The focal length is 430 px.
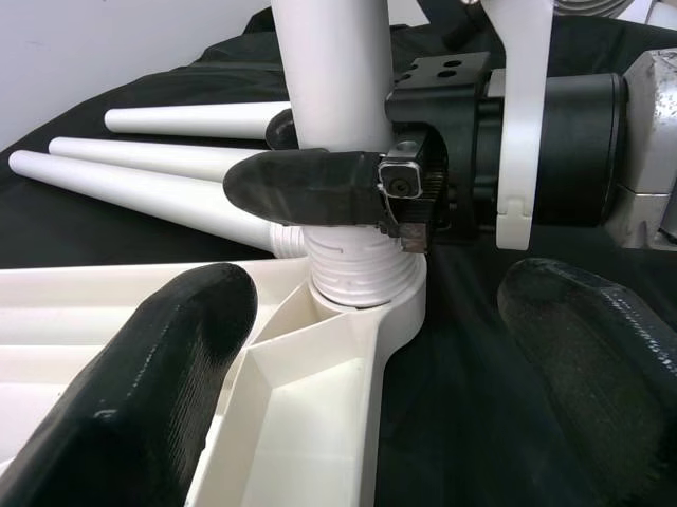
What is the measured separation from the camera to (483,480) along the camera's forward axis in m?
0.18

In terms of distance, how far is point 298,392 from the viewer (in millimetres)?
203

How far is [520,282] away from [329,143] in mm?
90

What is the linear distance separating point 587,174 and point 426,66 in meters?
0.07

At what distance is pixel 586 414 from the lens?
0.07 metres

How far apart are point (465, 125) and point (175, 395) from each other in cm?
11.1

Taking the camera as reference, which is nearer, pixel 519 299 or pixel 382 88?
pixel 519 299

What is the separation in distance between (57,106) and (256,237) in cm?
44.5

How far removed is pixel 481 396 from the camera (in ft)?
0.69

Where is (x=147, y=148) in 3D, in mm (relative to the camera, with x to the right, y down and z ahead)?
(-181, -94, 391)

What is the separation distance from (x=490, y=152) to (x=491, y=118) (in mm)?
10

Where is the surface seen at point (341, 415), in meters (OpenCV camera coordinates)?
(-0.002, 0.072, 0.188)

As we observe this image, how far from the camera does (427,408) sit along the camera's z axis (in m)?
0.21

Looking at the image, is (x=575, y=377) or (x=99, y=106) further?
(x=99, y=106)

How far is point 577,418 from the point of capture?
74mm

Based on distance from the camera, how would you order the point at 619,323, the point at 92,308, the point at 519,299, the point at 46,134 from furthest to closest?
1. the point at 46,134
2. the point at 92,308
3. the point at 519,299
4. the point at 619,323

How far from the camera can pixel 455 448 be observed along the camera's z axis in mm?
195

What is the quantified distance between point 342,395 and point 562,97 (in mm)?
147

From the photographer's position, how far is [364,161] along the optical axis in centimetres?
14.3

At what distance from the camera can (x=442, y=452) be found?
0.639 feet

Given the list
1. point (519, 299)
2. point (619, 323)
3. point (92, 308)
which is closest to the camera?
point (619, 323)

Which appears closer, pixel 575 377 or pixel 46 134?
pixel 575 377

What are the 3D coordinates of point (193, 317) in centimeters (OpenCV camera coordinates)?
(-2.6, 1.1, 7.2)
